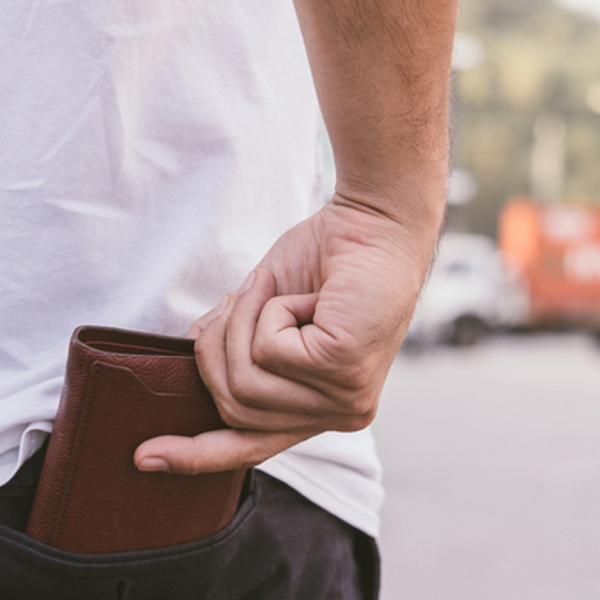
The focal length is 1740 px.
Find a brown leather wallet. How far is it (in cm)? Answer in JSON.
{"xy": [109, 439], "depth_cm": 85.9}
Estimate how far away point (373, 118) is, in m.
0.832
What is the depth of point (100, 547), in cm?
86.6
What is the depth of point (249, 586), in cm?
90.8
